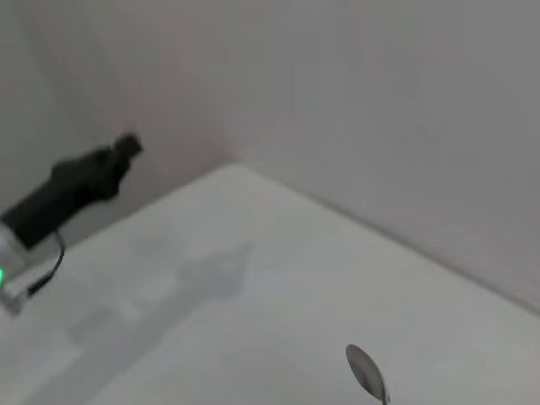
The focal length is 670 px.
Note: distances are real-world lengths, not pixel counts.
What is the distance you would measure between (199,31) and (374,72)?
28.2cm

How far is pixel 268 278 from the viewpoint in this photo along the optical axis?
0.70 metres

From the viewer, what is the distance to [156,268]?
760 millimetres

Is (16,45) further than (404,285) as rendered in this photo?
Yes

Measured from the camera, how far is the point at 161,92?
0.96 meters

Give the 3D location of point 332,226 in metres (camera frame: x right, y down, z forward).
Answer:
(0.071, 0.027, 0.750)

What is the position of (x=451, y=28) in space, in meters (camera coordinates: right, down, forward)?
(0.124, -0.120, 0.461)

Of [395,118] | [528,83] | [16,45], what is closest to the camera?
[528,83]

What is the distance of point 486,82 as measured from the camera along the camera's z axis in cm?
46.5

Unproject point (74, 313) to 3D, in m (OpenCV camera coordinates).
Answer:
(-0.211, 0.120, 0.725)

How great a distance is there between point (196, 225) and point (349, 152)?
0.24 meters

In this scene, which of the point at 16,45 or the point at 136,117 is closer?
the point at 136,117

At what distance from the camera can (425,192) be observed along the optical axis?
60.1 cm

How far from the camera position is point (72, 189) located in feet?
1.83

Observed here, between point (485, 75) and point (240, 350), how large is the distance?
1.075 feet

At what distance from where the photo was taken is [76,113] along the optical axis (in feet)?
4.60

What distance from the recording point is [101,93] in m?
1.20

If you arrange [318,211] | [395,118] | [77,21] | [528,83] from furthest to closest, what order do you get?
1. [77,21]
2. [318,211]
3. [395,118]
4. [528,83]

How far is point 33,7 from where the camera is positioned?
47.49 inches

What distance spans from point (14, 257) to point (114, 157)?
0.12 meters

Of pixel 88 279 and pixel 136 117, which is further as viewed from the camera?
pixel 136 117

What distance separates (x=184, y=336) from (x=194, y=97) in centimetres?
35.3

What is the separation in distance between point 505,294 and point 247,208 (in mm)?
335
